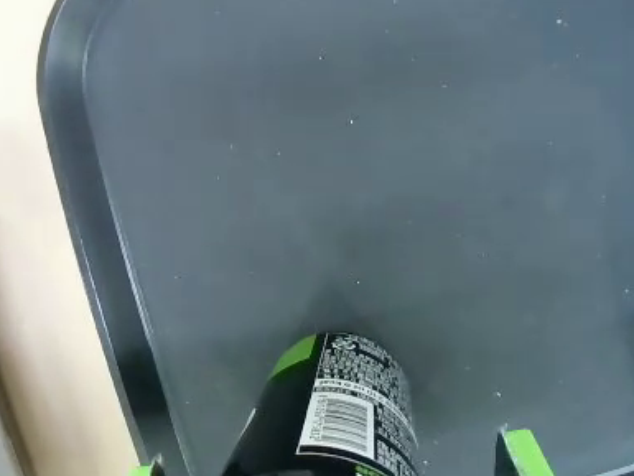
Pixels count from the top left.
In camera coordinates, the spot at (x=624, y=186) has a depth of 206 millimetres.
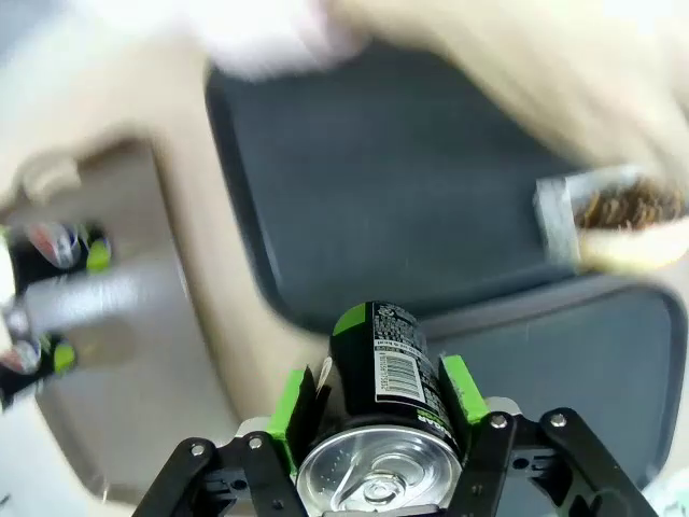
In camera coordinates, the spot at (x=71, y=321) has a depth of 289 millimetres.
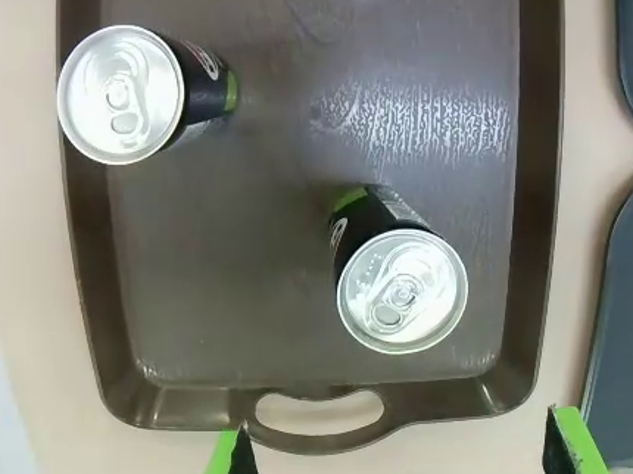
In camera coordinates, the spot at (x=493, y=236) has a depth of 334 millimetres.
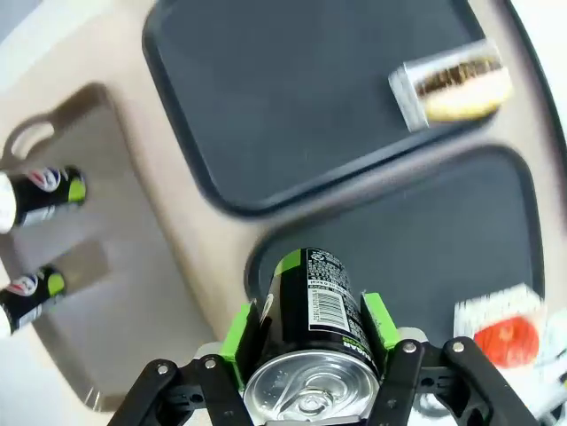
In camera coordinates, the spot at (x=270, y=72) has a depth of 278 millimetres.
